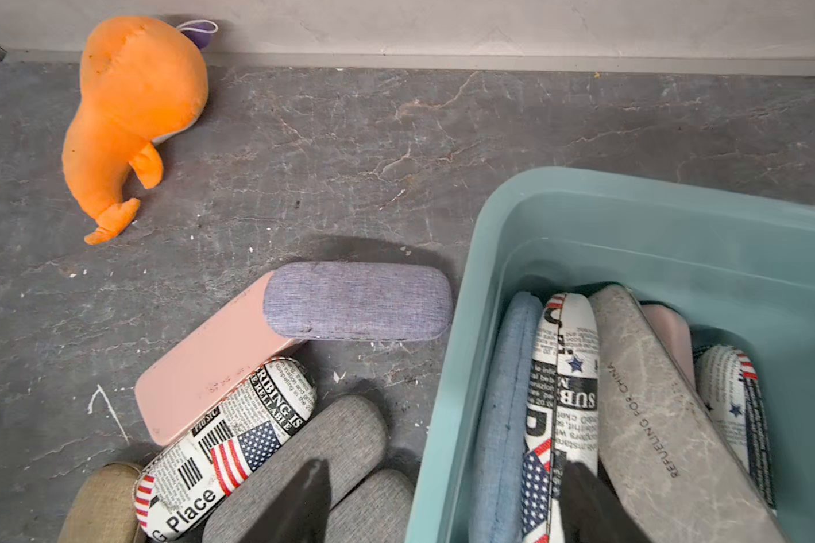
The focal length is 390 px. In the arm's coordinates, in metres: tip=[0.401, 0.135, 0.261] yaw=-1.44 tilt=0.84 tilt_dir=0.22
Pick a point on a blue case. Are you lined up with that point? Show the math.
Blue case: pixel (506, 437)
Where the gripper would land, going straight down: (469, 452)
Gap right in the image ≈ 0.019 m
Gap up in the image ≈ 0.004 m
Image right, in the arm's axes = (cos(yaw), sin(yaw)) = (cos(-1.44), sin(-1.44)) = (0.130, -0.991)
Image up, in the arm's axes = (-sin(yaw), cos(yaw)) = (0.991, 0.130)
Move = gap right × image right + gap up × image up = 0.019 × (0.130, -0.991) + 0.004 × (0.991, 0.130) = (0.006, -0.018) m
Goal = tip + move = (0.401, 0.135) + (0.006, -0.018) = (0.407, 0.117) m
Distance to move = √(0.006² + (-0.018)²) = 0.019 m
Lined up (within 0.02 m)? 0.019 < 0.02, so yes
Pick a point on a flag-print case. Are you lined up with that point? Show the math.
Flag-print case: pixel (566, 367)
Where the gripper would land, going straight down: (469, 452)
Gap right in the image ≈ 0.050 m
Gap up in the image ≈ 0.037 m
Image right, in the arm's axes = (cos(yaw), sin(yaw)) = (cos(-1.44), sin(-1.44)) = (0.130, -0.991)
Image up, in the arm's axes = (-sin(yaw), cos(yaw)) = (0.991, 0.130)
Move = gap right × image right + gap up × image up = 0.050 × (0.130, -0.991) + 0.037 × (0.991, 0.130) = (0.043, -0.045) m
Goal = tip + move = (0.401, 0.135) + (0.043, -0.045) = (0.444, 0.090) m
Distance to move = √(0.043² + (-0.045)²) = 0.062 m
Lined up (within 0.02 m)? 0.062 ≥ 0.02, so no
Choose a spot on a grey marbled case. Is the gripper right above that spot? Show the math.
Grey marbled case: pixel (677, 437)
Where the gripper would land, going straight down: (469, 452)
Gap right in the image ≈ 0.117 m
Gap up in the image ≈ 0.005 m
Image right, in the arm's axes = (cos(yaw), sin(yaw)) = (cos(-1.44), sin(-1.44)) = (0.130, -0.991)
Image up, in the arm's axes = (-sin(yaw), cos(yaw)) = (0.991, 0.130)
Move = gap right × image right + gap up × image up = 0.117 × (0.130, -0.991) + 0.005 × (0.991, 0.130) = (0.020, -0.115) m
Goal = tip + move = (0.401, 0.135) + (0.020, -0.115) = (0.421, 0.020) m
Distance to move = √(0.020² + (-0.115)²) = 0.117 m
Lined up (within 0.02 m)? 0.117 ≥ 0.02, so no
